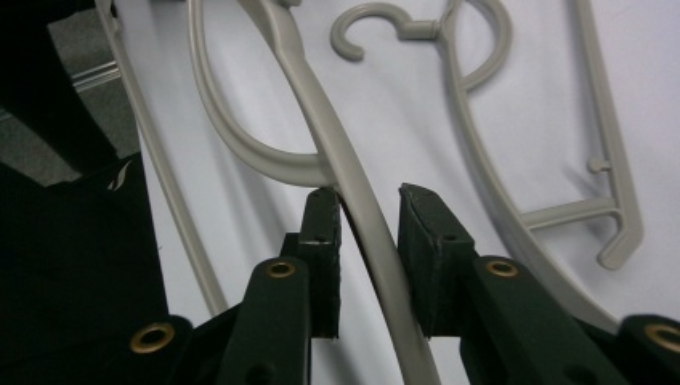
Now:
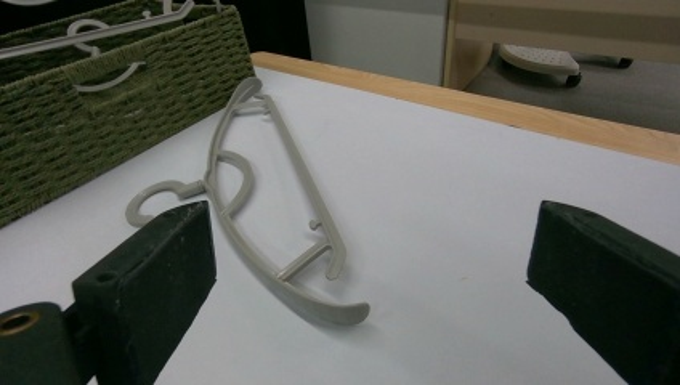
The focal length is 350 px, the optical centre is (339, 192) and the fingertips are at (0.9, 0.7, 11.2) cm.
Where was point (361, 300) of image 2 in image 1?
[627, 310]
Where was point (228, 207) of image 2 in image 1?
[467, 80]
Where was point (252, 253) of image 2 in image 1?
[488, 163]
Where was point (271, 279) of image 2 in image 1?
[512, 220]
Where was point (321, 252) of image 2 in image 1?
[597, 216]
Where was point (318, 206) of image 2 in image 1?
[609, 138]
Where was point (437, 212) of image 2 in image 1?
out of view
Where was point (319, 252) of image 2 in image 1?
[595, 215]
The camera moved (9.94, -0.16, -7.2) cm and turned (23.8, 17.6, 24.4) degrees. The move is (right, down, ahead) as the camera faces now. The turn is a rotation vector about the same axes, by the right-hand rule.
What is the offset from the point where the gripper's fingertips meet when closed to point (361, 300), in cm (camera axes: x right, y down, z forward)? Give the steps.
In image 1: (627, 310)
Lens distortion: small
With the camera's turn undone = (627, 310) rotated by (-23.8, -17.6, -24.4) degrees = (558, 341)
Shift in x = 558 - 361 = 197 px
Pixels from centre = 558 - 339 = 219 px
Depth = (focal length * move right - pixels from centre * move ahead) / shift = (350 * 9.94 - 219 * (-7.2)) / 197 = (3479 - (-1576.8)) / 197 = 5055.8 / 197 = 25.7 cm
Right of the camera = (x - centre x) * depth / focal length = (361 - 339) * 25.7 / 350 = 1.6 cm
Down from the camera = (y - centre y) * depth / focal length = (300 - 192) * 25.7 / 350 = 7.9 cm
From the fingertips = (right, down, depth) - fingertips = (1.6, 7.9, 25.7) - (0.9, 0.7, 11.2) = (0.7, 7.2, 14.5) cm
Would the fingertips close on that exact spot? no
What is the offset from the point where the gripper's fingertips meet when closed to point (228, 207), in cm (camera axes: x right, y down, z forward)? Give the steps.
In image 1: (467, 80)
Lens distortion: small
With the camera's turn undone = (467, 80) rotated by (-23.8, -17.6, -24.4) degrees = (330, 211)
Shift in x = 330 - 228 = 102 px
Pixels from centre = 330 - 339 = -9 px
Depth = (focal length * move right - pixels from centre * move ahead) / shift = (350 * 9.94 - (-9) * (-7.2)) / 102 = (3479 - 64.8) / 102 = 3414.2 / 102 = 33.5 cm
Right of the camera = (x - centre x) * depth / focal length = (228 - 339) * 33.5 / 350 = -10.6 cm
Down from the camera = (y - centre y) * depth / focal length = (207 - 192) * 33.5 / 350 = 1.4 cm
From the fingertips = (right, down, depth) - fingertips = (-10.6, 1.4, 33.5) - (0.9, 0.7, 11.2) = (-11.5, 0.7, 22.3) cm
Would the fingertips close on that exact spot? no
